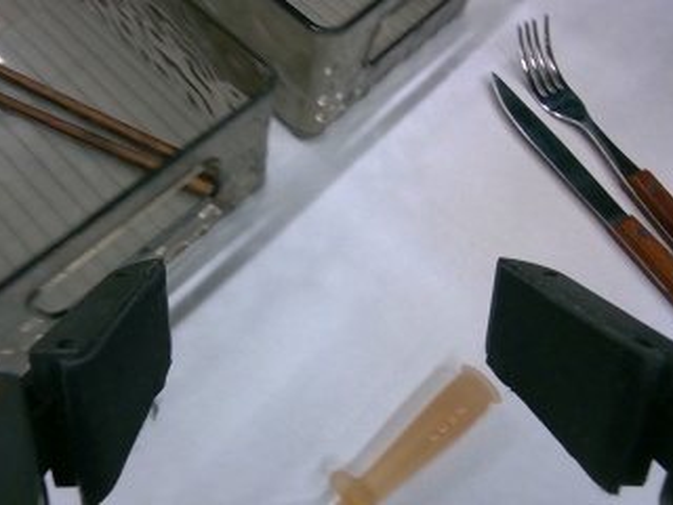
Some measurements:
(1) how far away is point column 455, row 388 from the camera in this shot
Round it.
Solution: About 0.21 m.
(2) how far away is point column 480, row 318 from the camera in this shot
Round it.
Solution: About 0.23 m.
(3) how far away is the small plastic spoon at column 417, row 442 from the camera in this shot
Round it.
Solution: About 0.20 m.
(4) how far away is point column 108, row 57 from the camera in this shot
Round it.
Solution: About 0.24 m.
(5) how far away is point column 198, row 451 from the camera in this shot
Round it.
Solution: About 0.19 m.
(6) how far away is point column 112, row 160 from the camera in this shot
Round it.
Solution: About 0.22 m.
